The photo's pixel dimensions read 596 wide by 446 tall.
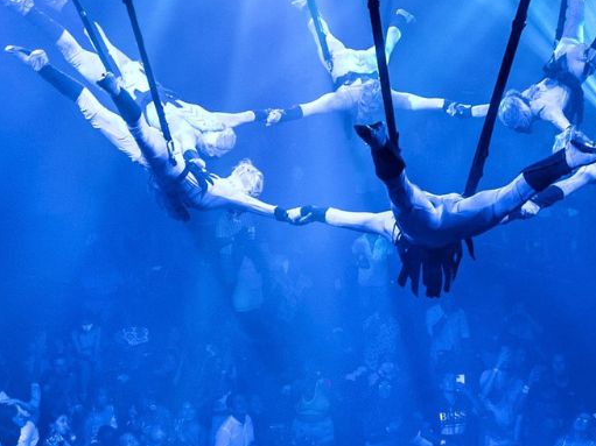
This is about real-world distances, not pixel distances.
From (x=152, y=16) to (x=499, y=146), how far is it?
4562 millimetres

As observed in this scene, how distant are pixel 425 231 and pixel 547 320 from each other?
10053 millimetres

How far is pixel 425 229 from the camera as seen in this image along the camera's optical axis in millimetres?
4057

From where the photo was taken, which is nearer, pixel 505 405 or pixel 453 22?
pixel 505 405

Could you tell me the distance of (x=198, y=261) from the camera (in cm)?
1417

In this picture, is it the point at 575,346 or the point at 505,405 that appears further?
the point at 575,346

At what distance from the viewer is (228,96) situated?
15.4m

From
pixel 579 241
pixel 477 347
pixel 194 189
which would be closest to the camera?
pixel 194 189

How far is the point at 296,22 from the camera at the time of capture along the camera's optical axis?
1544cm

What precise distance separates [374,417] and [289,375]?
3.03 ft

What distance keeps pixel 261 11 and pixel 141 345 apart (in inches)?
206

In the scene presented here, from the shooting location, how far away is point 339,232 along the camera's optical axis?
1482 cm

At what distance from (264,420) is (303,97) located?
21.3ft

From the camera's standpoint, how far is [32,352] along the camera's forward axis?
11377 mm

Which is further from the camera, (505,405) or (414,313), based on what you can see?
(414,313)

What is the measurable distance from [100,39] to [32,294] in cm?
908

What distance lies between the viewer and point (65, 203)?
14.4m

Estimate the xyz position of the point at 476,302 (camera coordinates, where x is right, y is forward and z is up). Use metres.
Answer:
(2.17, 14.50, -0.96)

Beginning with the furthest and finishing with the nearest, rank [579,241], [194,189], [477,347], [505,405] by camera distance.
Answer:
[579,241] > [477,347] > [505,405] > [194,189]

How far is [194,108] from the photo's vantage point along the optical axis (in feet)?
20.1

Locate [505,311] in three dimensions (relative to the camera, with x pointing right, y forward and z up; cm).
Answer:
(241, 1381, -103)

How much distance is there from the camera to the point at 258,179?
596 cm

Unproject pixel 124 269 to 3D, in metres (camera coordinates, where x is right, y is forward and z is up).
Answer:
(-1.99, 14.10, -0.54)
